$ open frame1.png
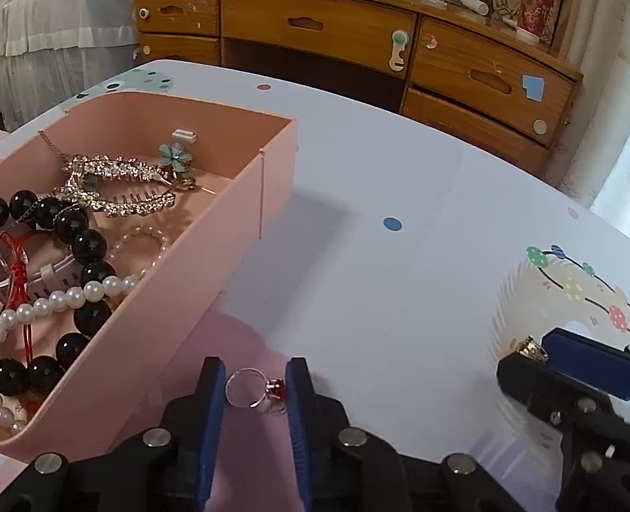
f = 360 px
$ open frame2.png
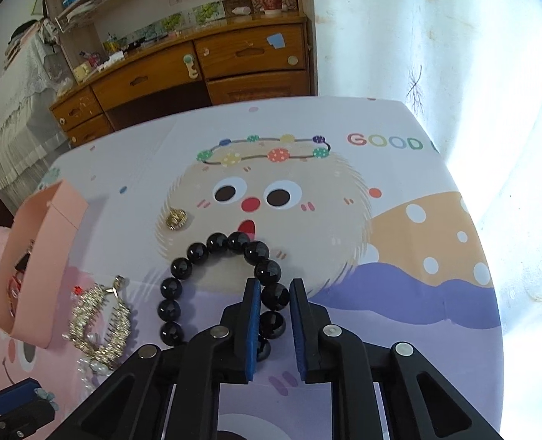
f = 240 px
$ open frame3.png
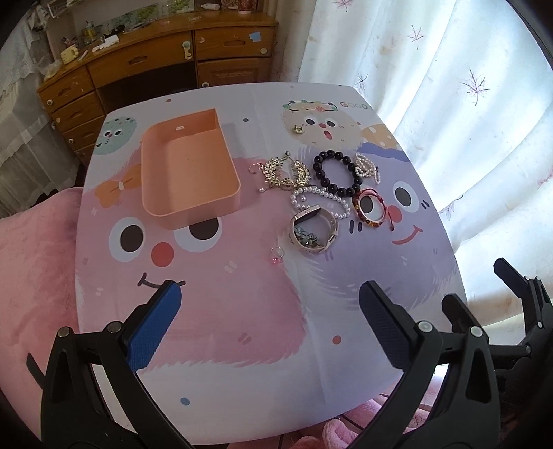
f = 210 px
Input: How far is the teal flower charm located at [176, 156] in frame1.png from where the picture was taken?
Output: Approximately 19.5 centimetres.
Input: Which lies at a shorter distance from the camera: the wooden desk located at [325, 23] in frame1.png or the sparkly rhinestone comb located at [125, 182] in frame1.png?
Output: The sparkly rhinestone comb.
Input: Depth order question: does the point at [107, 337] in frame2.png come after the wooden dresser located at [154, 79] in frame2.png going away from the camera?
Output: Nope.
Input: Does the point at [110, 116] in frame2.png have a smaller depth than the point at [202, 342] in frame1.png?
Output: Nope.
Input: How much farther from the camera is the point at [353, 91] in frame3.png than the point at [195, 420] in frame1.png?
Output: 42.0 centimetres.
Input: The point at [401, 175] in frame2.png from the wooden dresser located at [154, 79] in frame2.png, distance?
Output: Approximately 85.8 centimetres.
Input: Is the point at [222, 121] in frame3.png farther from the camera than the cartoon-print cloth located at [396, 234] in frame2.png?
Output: Yep.
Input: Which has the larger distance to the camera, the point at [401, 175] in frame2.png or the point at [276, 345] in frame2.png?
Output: The point at [401, 175] in frame2.png.
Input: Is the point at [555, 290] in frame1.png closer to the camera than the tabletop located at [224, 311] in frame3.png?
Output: Yep.
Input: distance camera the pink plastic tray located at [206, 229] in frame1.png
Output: Approximately 12.0 centimetres.
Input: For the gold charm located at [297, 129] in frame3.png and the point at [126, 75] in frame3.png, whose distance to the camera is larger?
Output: The point at [126, 75] in frame3.png.
